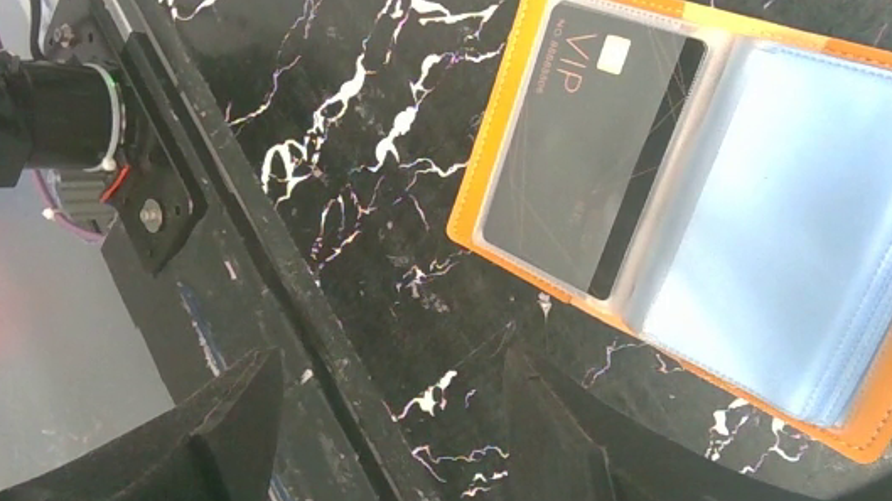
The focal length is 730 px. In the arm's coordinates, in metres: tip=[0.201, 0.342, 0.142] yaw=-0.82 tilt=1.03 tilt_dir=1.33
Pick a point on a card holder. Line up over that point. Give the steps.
Card holder: pixel (766, 210)
Spot straight below the gripper: (628, 305)
Gap right in the image ≈ 0.041 m
Gap up in the image ≈ 0.030 m
Image right, in the arm's axes = (cos(yaw), sin(yaw)) = (cos(-0.82), sin(-0.82)) = (0.682, -0.731)
Image up, in the arm's axes = (-sin(yaw), cos(yaw)) = (0.731, 0.682)
Move = gap right × image right + gap up × image up = 0.041 × (0.682, -0.731) + 0.030 × (0.731, 0.682) = (0.050, -0.010) m
Target = tip + move = (0.201, 0.342) + (0.050, -0.010) = (0.251, 0.332) m
Distance to move = √(0.050² + (-0.010)²) = 0.051 m
Already lined up (within 0.02 m)? 0.051 ≥ 0.02, so no
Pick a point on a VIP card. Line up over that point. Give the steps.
VIP card: pixel (587, 135)
Spot straight below the gripper: (628, 305)
Gap right in the image ≈ -0.014 m
Gap up in the image ≈ 0.054 m
Image right, in the arm's axes = (cos(yaw), sin(yaw)) = (cos(-0.82), sin(-0.82)) = (0.682, -0.731)
Image up, in the arm's axes = (-sin(yaw), cos(yaw)) = (0.731, 0.682)
Move = gap right × image right + gap up × image up = -0.014 × (0.682, -0.731) + 0.054 × (0.731, 0.682) = (0.030, 0.047) m
Target = tip + move = (0.201, 0.342) + (0.030, 0.047) = (0.231, 0.389) m
Distance to move = √(0.030² + 0.047²) = 0.056 m
Already lined up (within 0.02 m)? 0.056 ≥ 0.02, so no
